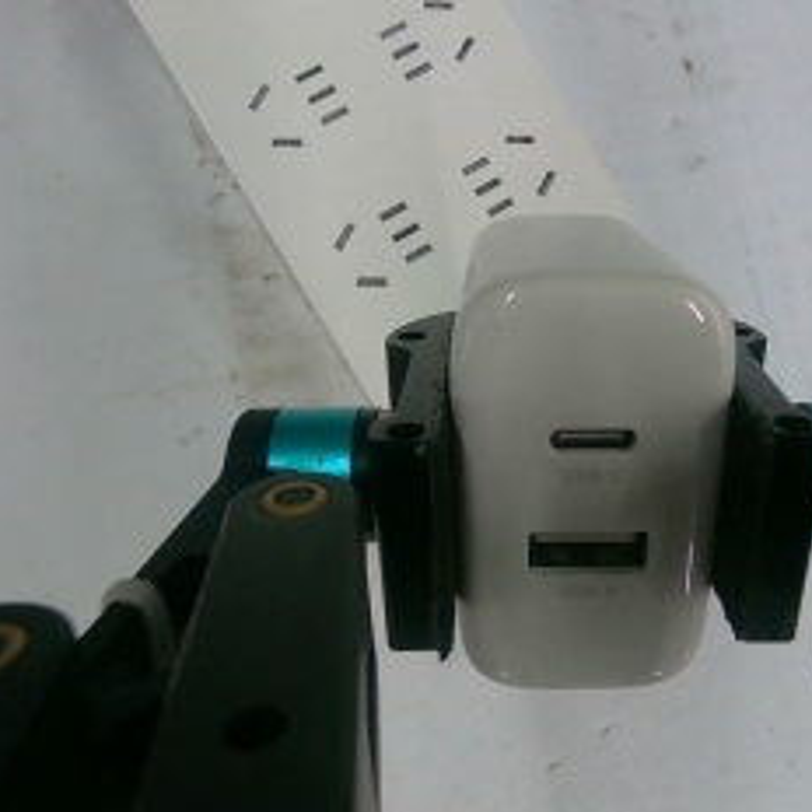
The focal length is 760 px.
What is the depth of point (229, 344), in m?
0.220
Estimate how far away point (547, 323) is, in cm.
8.4
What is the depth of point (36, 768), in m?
0.048
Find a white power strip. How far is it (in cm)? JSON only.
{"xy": [390, 127], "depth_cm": 20.0}
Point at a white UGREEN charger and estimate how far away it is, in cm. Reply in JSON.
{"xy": [593, 337], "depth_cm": 8.4}
